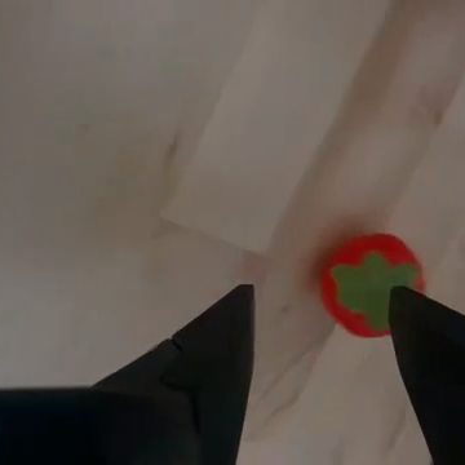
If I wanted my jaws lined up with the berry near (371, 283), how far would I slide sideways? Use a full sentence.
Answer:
Compared with the fingertips, the berry near (371, 283) sits off to the side by 0.8 inches to the right.
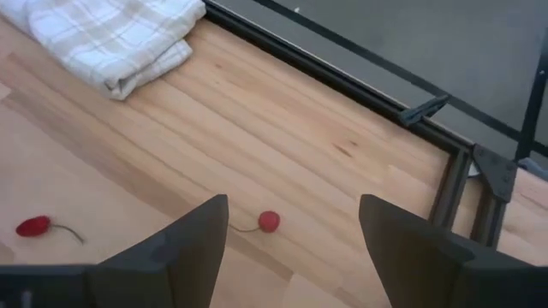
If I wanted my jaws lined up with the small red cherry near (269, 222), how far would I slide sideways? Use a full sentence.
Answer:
Compared with the fingertips, the small red cherry near (269, 222) sits off to the side by 0.6 inches to the left.
